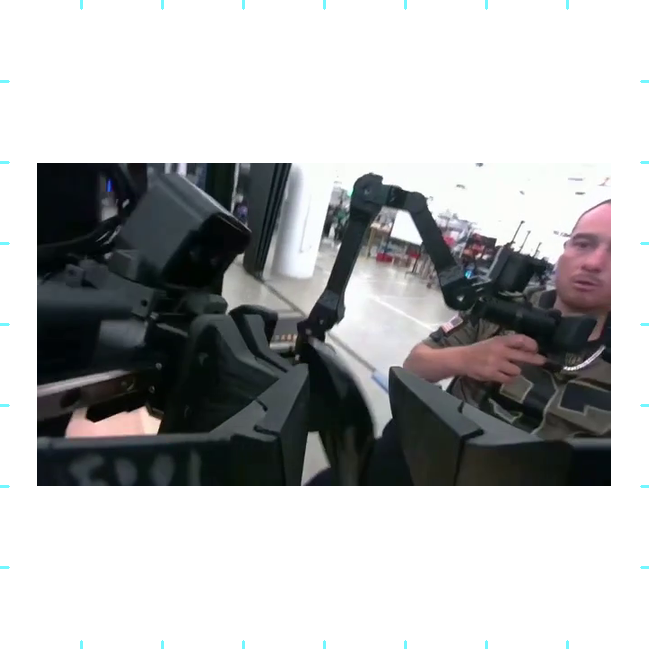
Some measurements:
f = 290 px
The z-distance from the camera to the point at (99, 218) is 151 millimeters.
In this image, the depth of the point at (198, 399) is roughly 126 millimeters.
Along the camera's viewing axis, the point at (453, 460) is 64 millimeters out.
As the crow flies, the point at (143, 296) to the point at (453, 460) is 145 millimeters.
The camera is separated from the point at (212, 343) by 127 millimeters.
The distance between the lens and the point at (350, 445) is 144 millimeters.
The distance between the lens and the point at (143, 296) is 138 millimeters.
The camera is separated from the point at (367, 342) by 3131 millimeters.
